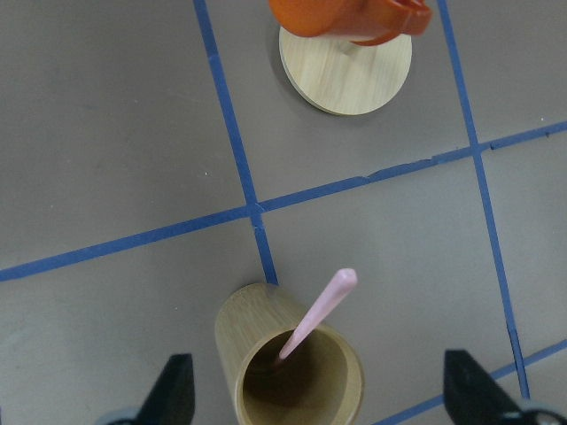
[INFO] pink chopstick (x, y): (318, 320)
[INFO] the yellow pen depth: not in view
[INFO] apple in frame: NO
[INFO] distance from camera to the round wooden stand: 15 inches
